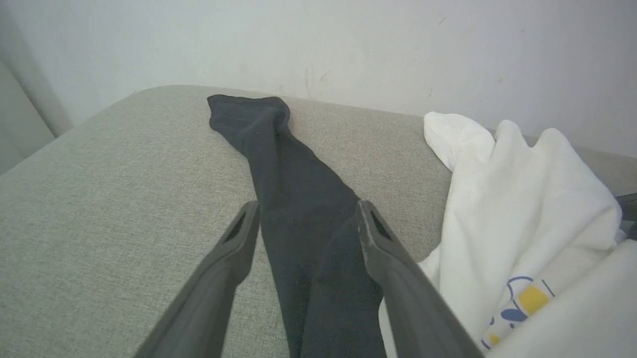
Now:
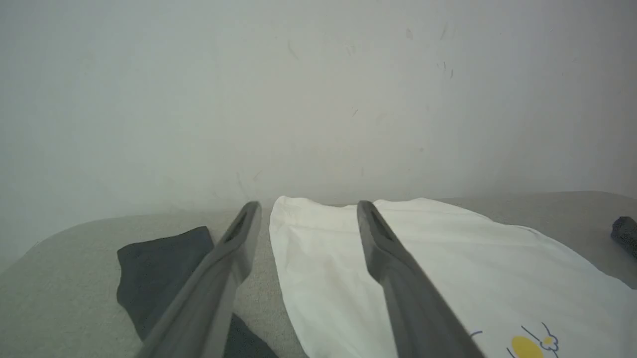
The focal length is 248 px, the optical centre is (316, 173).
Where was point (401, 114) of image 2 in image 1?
[491, 32]
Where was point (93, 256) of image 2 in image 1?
[186, 101]
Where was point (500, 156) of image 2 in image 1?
[586, 107]
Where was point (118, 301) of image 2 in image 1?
[211, 127]
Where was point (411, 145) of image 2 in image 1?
[491, 71]
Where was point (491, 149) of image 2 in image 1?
[579, 96]
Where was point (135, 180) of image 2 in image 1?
[215, 59]
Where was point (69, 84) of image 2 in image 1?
out of view
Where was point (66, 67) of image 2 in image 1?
out of view
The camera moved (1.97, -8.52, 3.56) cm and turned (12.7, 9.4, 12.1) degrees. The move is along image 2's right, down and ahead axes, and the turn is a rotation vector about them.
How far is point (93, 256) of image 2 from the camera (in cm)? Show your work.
Same point in image 1: (186, 101)
Lens distortion: too large to triangulate
Depth by eye ≈ 30.1 cm
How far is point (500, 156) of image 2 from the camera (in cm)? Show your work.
Same point in image 1: (586, 107)
Lens distortion: too large to triangulate
Depth by eye ≈ 56.2 cm
